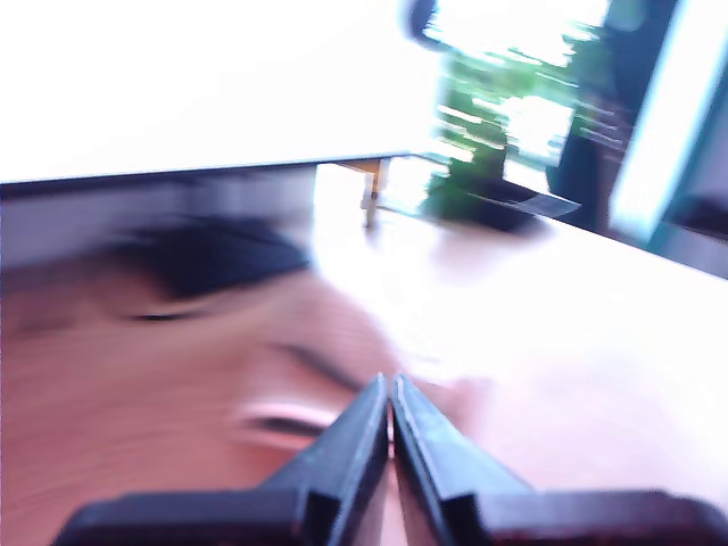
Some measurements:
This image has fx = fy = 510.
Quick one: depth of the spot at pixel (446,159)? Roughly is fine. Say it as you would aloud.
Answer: Seventy-five centimetres
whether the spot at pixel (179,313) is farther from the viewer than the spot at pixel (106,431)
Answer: Yes
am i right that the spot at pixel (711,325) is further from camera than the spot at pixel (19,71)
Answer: Yes
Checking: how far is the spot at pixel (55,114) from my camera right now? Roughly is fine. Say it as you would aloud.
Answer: Forty-one centimetres
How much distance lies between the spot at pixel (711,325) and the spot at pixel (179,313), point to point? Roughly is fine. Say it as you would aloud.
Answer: Fifty-seven centimetres
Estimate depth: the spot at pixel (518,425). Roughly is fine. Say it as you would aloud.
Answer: Thirty-nine centimetres
